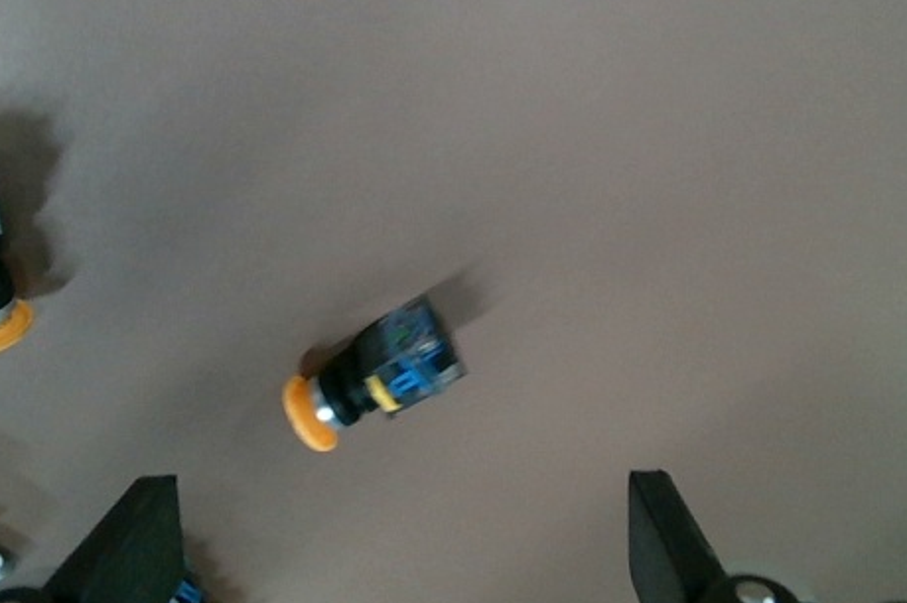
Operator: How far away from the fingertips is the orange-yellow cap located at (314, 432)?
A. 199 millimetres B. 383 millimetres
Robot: A. 199 millimetres
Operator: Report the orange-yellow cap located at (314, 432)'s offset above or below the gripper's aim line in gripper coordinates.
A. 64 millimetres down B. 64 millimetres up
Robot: A. 64 millimetres down
